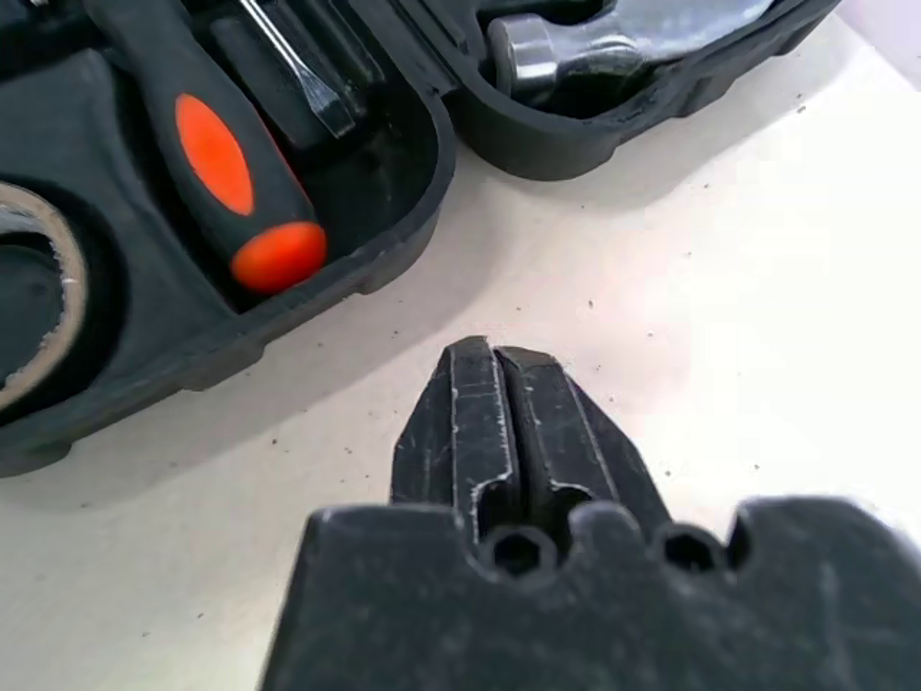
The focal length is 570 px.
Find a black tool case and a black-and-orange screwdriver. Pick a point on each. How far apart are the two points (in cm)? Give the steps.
Black tool case: pixel (170, 324), depth ≈ 12.2 cm
Black-and-orange screwdriver: pixel (238, 186), depth ≈ 12.9 cm
Difference across the image ≈ 3.4 cm
Depth difference = 12.9 - 12.2 = 0.7 cm
Distance = √(difference across the image² + depth difference²) = √(3.4² + 0.7²) = 3.5 cm
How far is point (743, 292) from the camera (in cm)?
16.5
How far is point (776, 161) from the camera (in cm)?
18.0
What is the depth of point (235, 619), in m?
0.120
